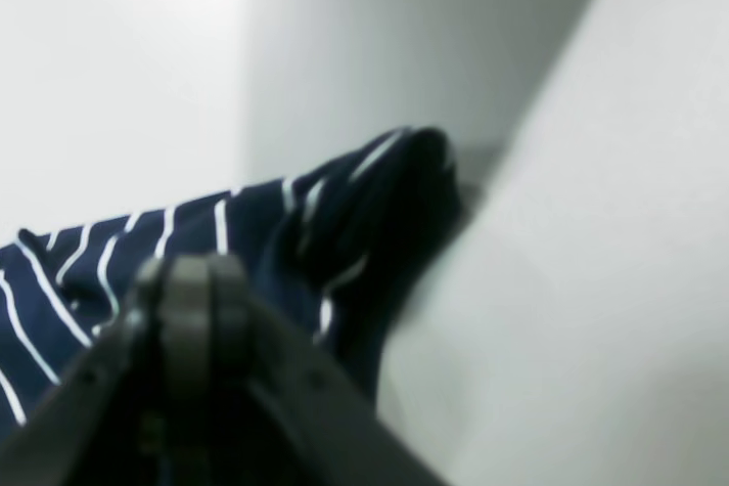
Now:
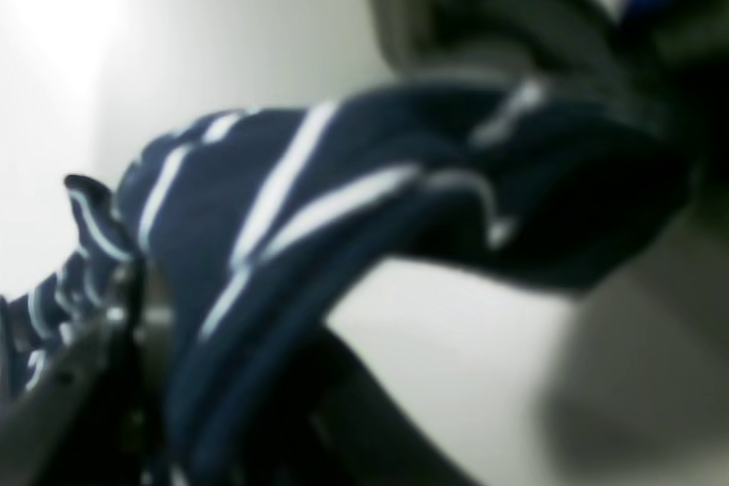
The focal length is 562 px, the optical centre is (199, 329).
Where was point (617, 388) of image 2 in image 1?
out of view
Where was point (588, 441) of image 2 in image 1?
out of view
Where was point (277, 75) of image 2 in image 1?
out of view
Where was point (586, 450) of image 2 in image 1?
out of view
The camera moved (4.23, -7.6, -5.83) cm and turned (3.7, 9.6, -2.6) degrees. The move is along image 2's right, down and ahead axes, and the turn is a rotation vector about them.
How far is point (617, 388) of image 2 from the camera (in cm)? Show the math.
In image 1: out of view, so can't triangulate
Estimated depth: about 21.1 cm
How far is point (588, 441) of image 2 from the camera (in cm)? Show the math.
In image 1: out of view, so can't triangulate
Estimated depth: about 21.0 cm
